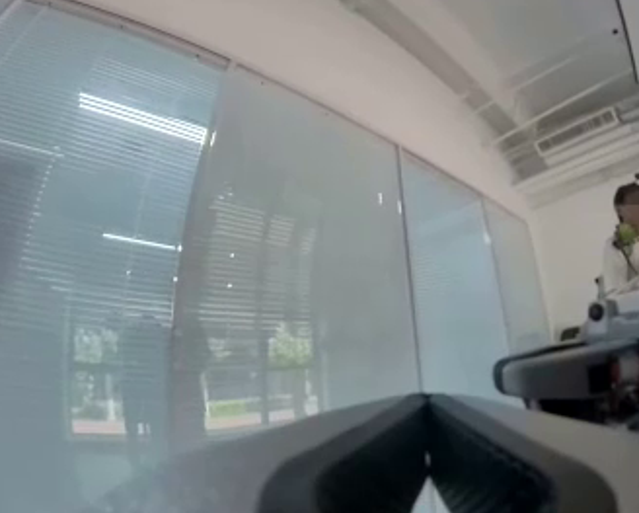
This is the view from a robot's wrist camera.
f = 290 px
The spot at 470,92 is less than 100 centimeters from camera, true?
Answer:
No.
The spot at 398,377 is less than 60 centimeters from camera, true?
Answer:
No.
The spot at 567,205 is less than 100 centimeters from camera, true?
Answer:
No.
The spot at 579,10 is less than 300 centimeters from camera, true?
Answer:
Yes.
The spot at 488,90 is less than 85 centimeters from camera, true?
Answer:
No.
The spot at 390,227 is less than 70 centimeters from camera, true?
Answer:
No.
